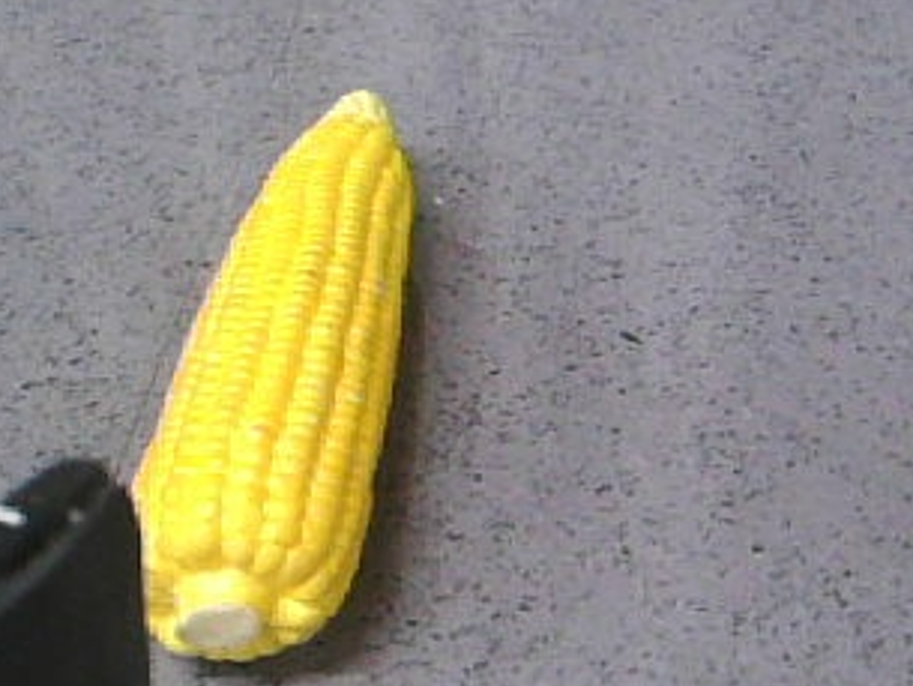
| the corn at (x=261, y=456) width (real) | 4.8 cm |
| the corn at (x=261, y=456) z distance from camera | 29.9 cm |
